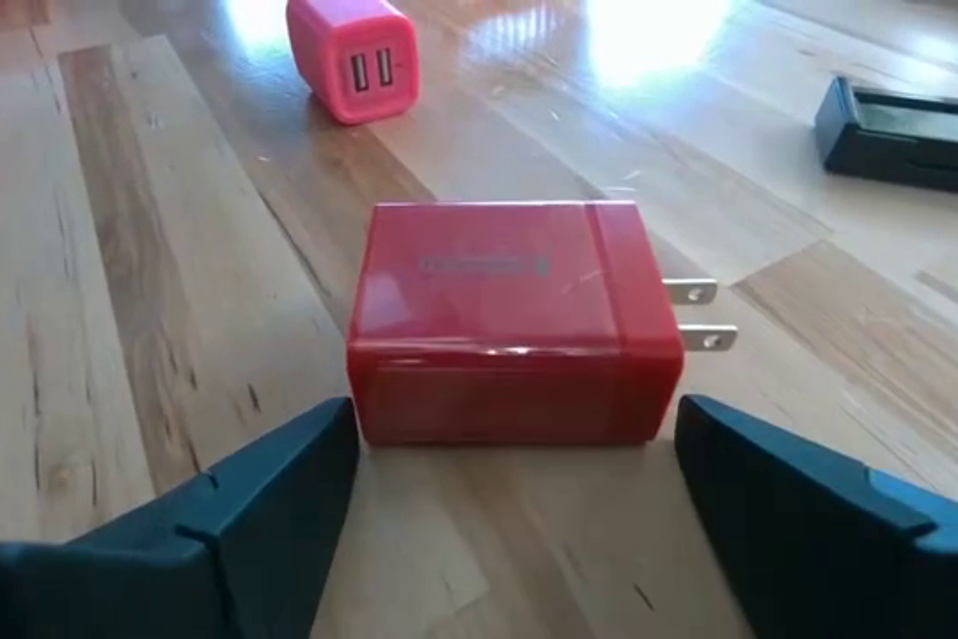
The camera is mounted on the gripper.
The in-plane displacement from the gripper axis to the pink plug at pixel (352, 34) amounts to 4.8 cm to the left and 7.6 cm up.
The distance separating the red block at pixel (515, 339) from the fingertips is 2.0 cm.
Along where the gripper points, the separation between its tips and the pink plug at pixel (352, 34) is 10.1 cm.
